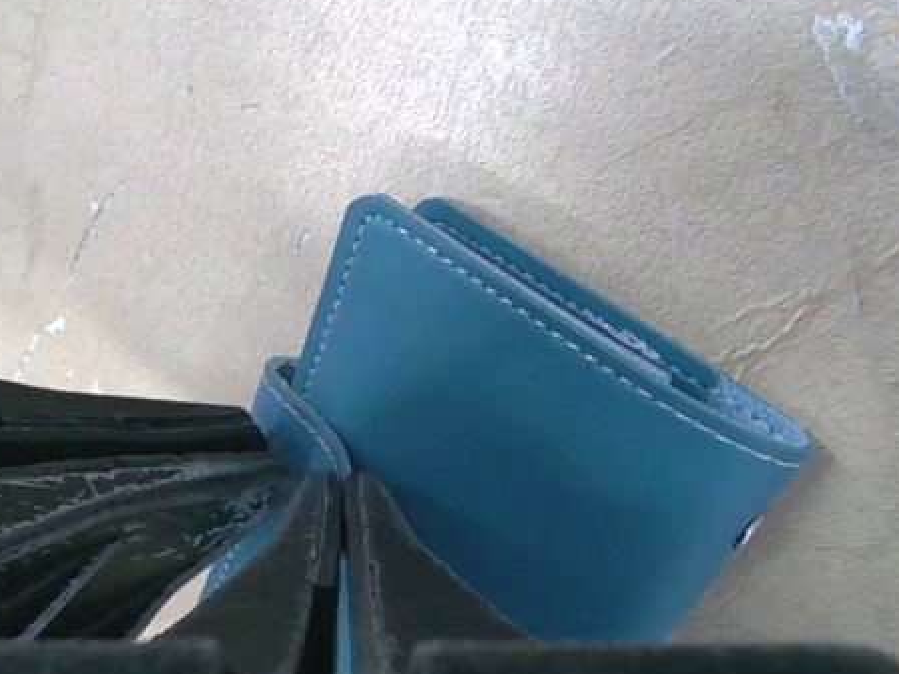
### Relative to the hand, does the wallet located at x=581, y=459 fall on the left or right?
Right.

